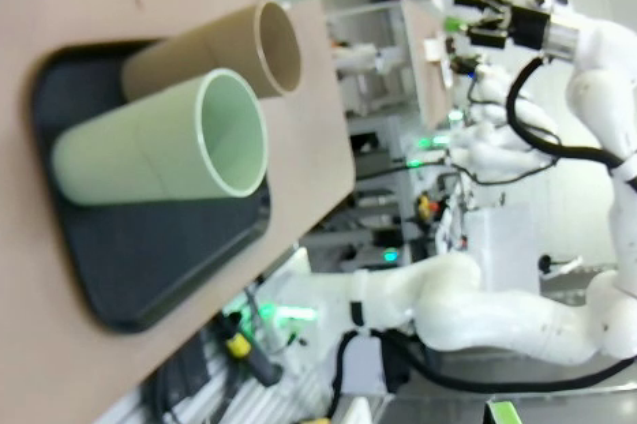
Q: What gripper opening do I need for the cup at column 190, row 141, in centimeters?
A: 7.5 centimeters
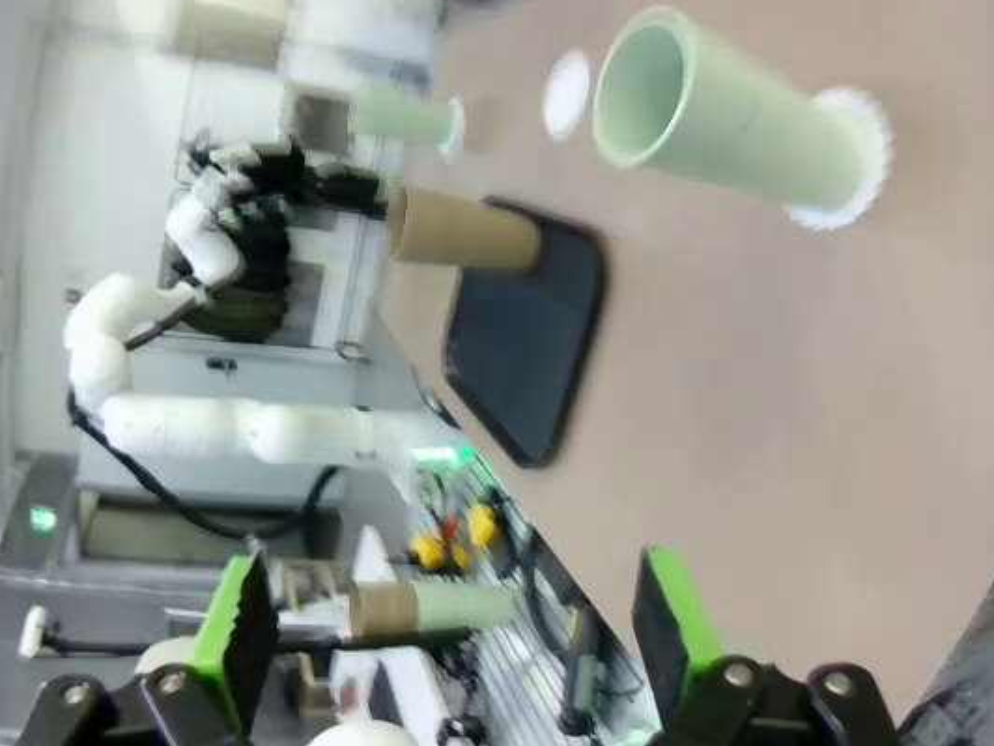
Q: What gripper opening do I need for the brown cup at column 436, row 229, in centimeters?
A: 7.2 centimeters
